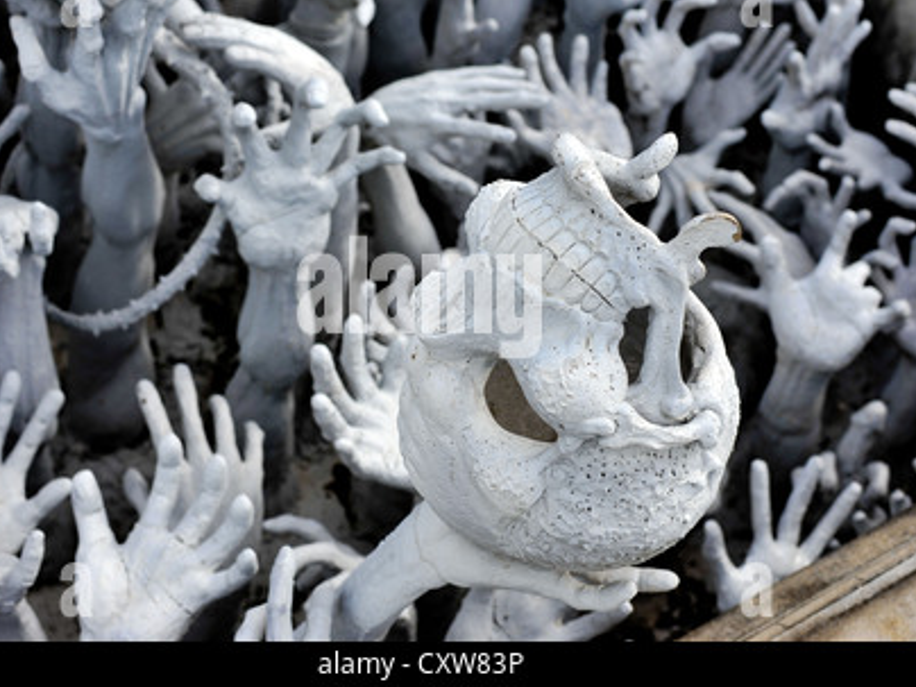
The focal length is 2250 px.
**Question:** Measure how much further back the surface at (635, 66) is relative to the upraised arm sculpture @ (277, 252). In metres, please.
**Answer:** 0.41 m

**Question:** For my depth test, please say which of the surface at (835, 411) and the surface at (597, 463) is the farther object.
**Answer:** The surface at (835, 411)

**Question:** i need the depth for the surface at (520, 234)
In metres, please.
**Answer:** 1.58 m

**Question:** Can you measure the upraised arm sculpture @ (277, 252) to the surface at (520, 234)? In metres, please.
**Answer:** 0.45 m

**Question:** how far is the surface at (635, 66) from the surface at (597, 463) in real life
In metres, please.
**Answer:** 0.88 m

